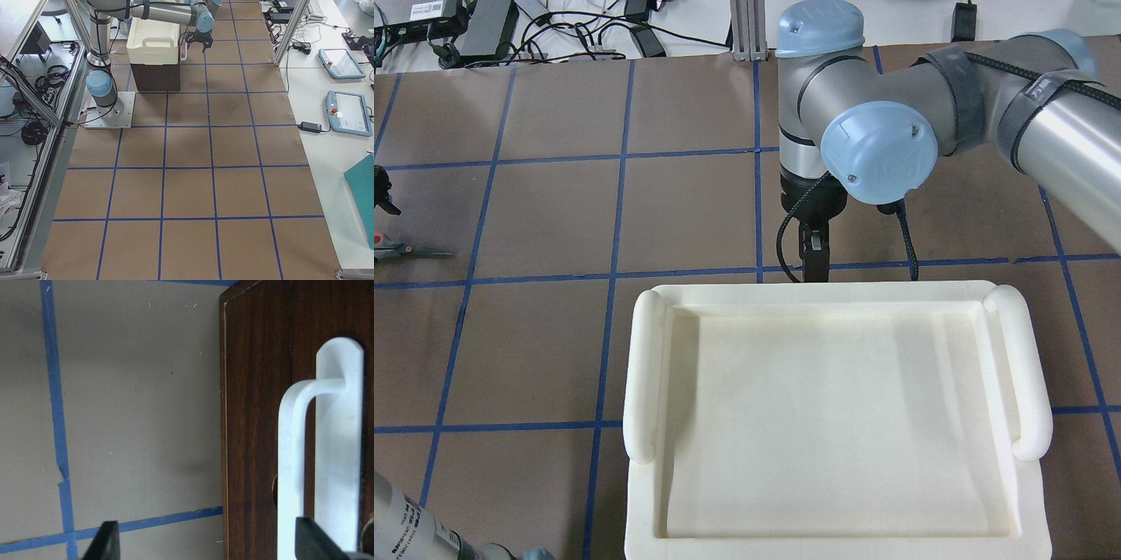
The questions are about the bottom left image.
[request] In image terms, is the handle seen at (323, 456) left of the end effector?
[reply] no
